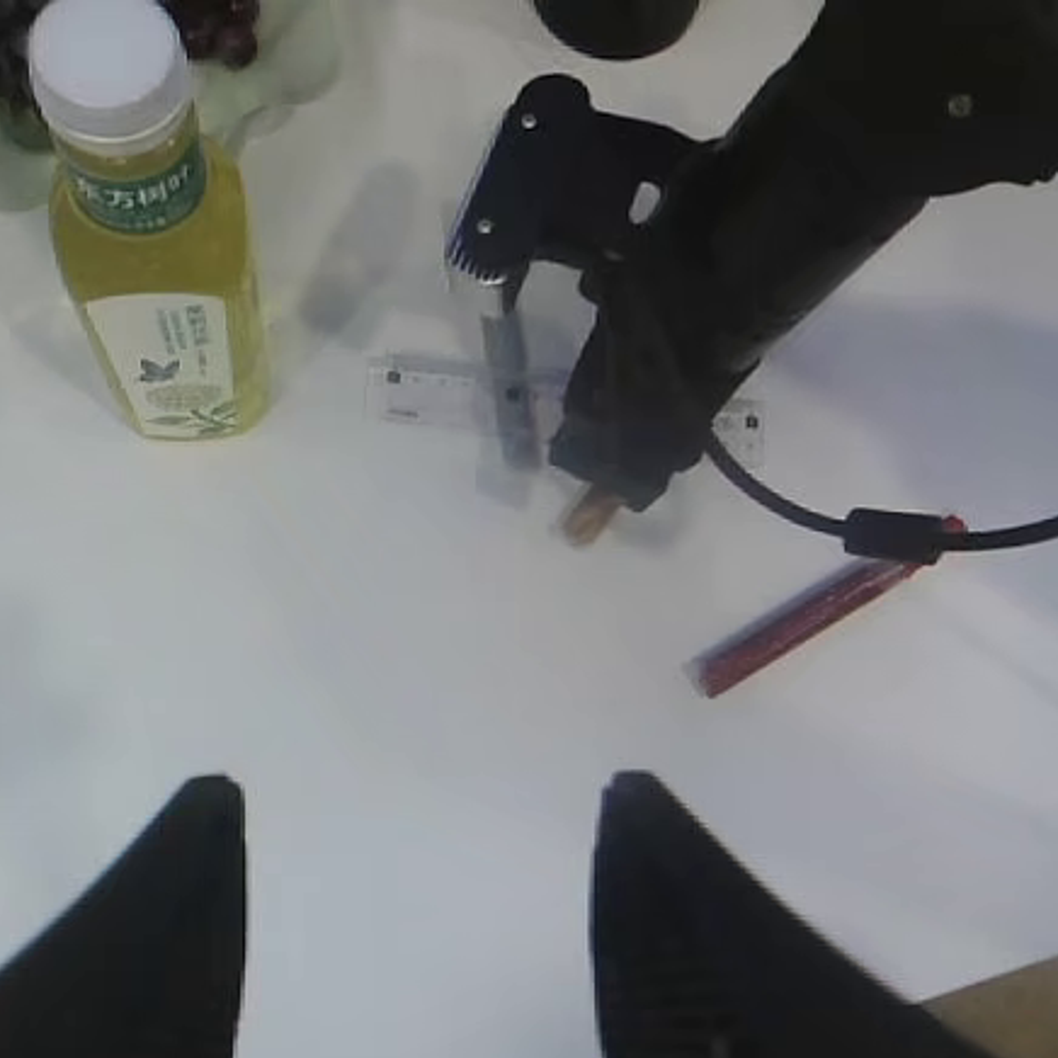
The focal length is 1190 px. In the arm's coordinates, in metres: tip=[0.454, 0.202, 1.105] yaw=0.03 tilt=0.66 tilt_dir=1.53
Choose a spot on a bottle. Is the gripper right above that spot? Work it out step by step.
Bottle: at (151, 241)
Going straight down, the gripper lands at: (354, 883)
Offset right in the image ≈ -0.068 m
Offset up in the image ≈ 0.183 m
Image right, in the arm's axes = (cos(yaw), sin(yaw)) = (cos(0.03), sin(0.03)) = (1.000, 0.030)
Image up, in the arm's axes = (-sin(yaw), cos(yaw)) = (-0.030, 1.000)
Move = offset right × image right + offset up × image up = -0.068 × (1.000, 0.030) + 0.183 × (-0.030, 1.000) = (-0.073, 0.181) m
Target = tip + move = (0.454, 0.202) + (-0.073, 0.181) = (0.381, 0.383) m
Length of the move = √((-0.073)² + 0.181²) = 0.195 m
Lined up (within 0.02 m)? 0.195 ≥ 0.02, so no
